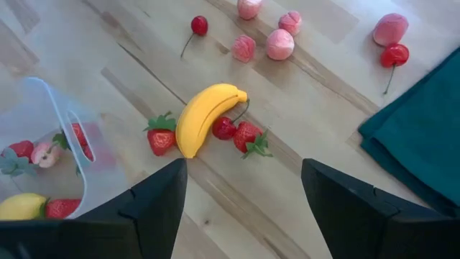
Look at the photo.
[request] Is the gripper located left or right of the banana at (218, 98) in the camera view?
A: right
B: left
[reply] A
[request] Would 70 millimeters of travel straight ahead put the fingertips further forward than the red strawberry at (61, 207)?
A: Yes
B: No
[reply] B
[request] From the camera's view, compared with the banana at (218, 98), is the red strawberry at (61, 207) right or left?
A: left
B: right
[reply] A
[request] To drag the banana at (218, 98) across to the red strawberry at (61, 207), does it go up or down in the image?
A: down
B: up
[reply] A
